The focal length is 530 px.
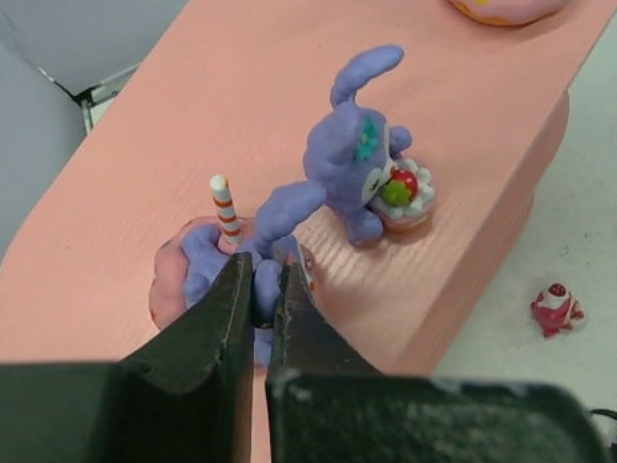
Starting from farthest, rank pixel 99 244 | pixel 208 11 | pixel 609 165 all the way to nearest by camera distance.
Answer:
pixel 609 165 → pixel 208 11 → pixel 99 244

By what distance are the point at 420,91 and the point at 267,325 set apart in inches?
6.23

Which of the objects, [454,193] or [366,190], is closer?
[366,190]

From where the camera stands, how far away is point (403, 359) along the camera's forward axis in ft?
0.67

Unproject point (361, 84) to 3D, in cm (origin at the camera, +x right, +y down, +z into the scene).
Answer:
(1.4, -4.0, 14.2)

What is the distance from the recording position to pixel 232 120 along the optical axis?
0.783ft

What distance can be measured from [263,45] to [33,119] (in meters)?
0.52

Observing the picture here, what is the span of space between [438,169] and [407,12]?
3.03 inches

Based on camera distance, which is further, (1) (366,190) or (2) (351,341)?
(2) (351,341)

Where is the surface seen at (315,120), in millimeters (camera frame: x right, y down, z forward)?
(3, -49, 231)

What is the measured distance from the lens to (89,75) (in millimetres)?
730

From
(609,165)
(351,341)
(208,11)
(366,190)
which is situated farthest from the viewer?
(609,165)

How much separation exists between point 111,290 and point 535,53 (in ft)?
0.69

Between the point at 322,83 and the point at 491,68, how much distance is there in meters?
0.07

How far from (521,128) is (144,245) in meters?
0.17

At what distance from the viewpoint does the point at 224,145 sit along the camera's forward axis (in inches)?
9.29

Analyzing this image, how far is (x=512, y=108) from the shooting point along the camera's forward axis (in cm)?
21.7

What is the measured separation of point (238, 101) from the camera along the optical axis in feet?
0.79

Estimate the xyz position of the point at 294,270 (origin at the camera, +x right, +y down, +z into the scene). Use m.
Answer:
(-0.004, 0.010, 0.131)

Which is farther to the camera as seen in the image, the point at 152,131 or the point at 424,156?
the point at 152,131

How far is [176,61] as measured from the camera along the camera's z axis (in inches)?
9.91

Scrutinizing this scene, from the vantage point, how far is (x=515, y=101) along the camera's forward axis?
21.8 centimetres

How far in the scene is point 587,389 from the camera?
496mm
